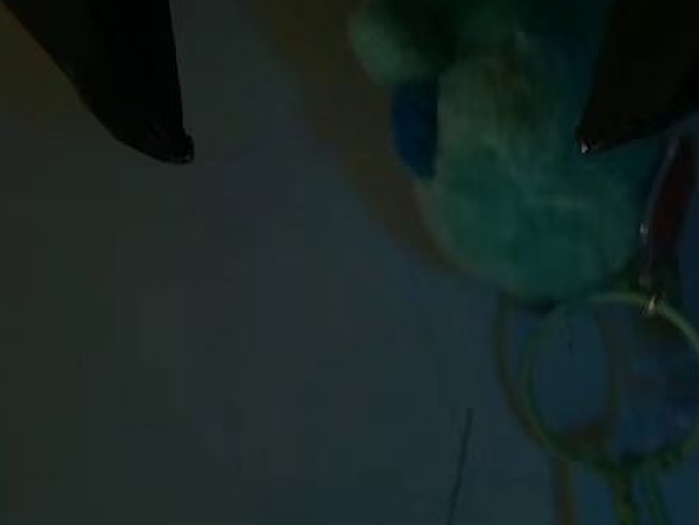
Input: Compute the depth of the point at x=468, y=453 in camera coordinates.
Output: 6.9 inches
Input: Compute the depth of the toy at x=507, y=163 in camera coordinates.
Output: 5.3 inches
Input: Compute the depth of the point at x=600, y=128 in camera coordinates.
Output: 4.3 inches
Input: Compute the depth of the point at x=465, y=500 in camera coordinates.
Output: 6.9 inches
